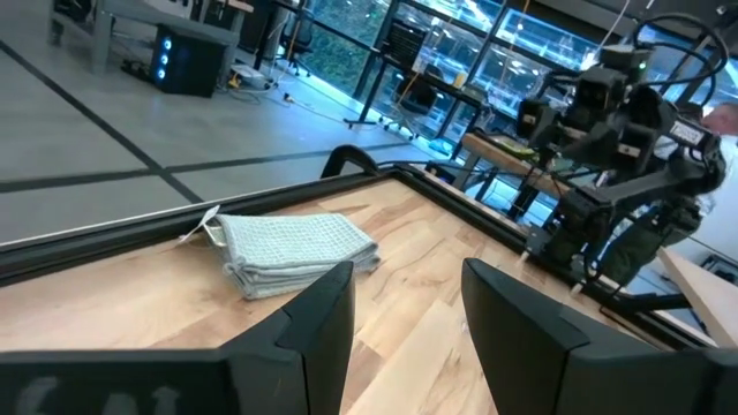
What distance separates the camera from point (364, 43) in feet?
15.647

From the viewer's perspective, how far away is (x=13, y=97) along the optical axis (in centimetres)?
207.9

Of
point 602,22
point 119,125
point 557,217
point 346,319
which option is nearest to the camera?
point 346,319

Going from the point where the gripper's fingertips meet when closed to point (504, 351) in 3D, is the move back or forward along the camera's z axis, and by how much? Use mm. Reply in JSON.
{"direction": "back", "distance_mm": 30}

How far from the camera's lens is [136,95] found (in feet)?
9.224

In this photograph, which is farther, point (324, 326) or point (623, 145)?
point (623, 145)

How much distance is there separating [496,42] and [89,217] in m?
4.239

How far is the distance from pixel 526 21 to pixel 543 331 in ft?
16.386

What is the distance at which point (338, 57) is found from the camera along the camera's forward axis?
5.045m

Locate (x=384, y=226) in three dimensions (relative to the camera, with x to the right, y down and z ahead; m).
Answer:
(0.018, 0.023, 0.584)

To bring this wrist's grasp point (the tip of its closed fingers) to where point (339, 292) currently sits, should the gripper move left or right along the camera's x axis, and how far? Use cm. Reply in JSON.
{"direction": "left", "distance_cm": 1.7}

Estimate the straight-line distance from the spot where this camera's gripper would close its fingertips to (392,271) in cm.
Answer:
37.4

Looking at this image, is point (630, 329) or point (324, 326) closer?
point (324, 326)

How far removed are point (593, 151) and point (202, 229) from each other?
1.622 ft

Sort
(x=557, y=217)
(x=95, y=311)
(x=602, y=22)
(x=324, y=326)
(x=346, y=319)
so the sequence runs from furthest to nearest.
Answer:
1. (x=602, y=22)
2. (x=557, y=217)
3. (x=95, y=311)
4. (x=346, y=319)
5. (x=324, y=326)

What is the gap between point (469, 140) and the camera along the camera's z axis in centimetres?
202.1

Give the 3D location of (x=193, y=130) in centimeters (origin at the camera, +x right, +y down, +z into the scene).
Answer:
(-130.5, -58.6, 269.8)

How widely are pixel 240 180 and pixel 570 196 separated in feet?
6.742

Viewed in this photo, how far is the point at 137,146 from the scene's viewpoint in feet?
7.150

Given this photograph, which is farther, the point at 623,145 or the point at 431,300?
the point at 623,145

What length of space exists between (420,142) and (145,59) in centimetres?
306.6

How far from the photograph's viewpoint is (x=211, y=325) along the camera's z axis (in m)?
0.293

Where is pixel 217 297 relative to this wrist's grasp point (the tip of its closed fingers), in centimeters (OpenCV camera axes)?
(-14.4, 5.6, 21.1)

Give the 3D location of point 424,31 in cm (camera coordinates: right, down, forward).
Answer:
(56.6, -196.0, 405.3)

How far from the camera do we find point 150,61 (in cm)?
320.3

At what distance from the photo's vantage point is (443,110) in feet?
15.054

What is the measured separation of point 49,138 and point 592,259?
7.947ft
